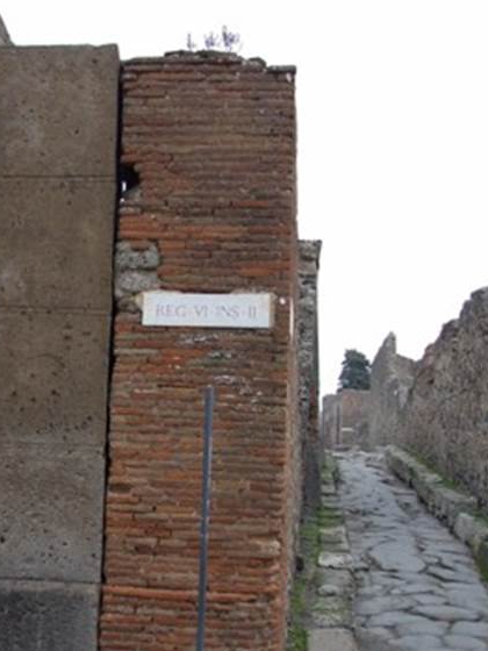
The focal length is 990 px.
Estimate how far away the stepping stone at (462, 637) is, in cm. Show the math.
Edge pixels: (445, 635), (485, 635)
Actual span ≈ 30.5 cm
Span in the image = 485 − 445 = 40 px
Depth = focal length × actual span / span in the image = 990 × 30.5 / 40 = 754.9 cm
